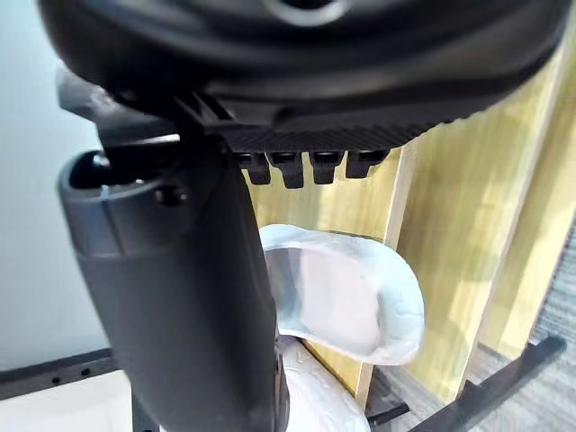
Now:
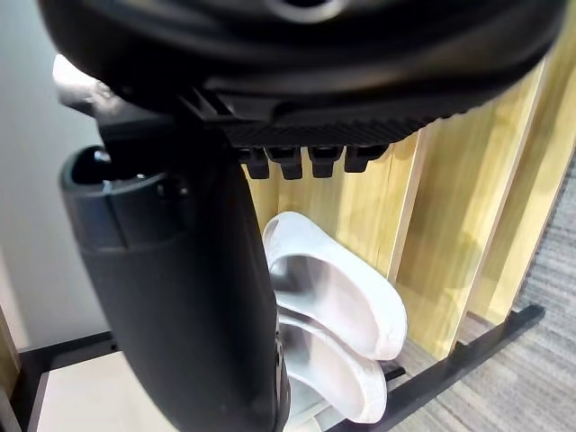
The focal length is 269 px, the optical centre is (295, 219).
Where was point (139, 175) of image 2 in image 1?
on the gripper
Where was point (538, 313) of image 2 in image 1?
[559, 346]
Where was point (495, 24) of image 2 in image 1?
on the gripper
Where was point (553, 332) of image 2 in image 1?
[574, 367]
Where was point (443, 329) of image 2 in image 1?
[449, 366]
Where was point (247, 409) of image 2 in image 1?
on the gripper
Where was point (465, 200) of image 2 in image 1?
[472, 212]
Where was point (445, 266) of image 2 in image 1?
[450, 290]
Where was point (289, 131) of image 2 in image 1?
on the gripper
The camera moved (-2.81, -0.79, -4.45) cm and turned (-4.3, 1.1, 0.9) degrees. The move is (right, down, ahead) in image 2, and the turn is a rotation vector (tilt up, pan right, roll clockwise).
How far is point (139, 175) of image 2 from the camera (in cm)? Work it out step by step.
Match in image 1: it moves with the camera, so can't triangulate
Estimated depth ≈ 4.8 cm
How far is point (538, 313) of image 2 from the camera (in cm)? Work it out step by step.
Match in image 1: (559, 346)
Lens distortion: small
Corrected for the turn = (559, 346) rotated by (4.3, -1.1, -0.9) degrees = (543, 316)
Disparity in x = 543 - 538 = 5 px, too small to triangulate
Estimated depth ≈ 48.3 cm
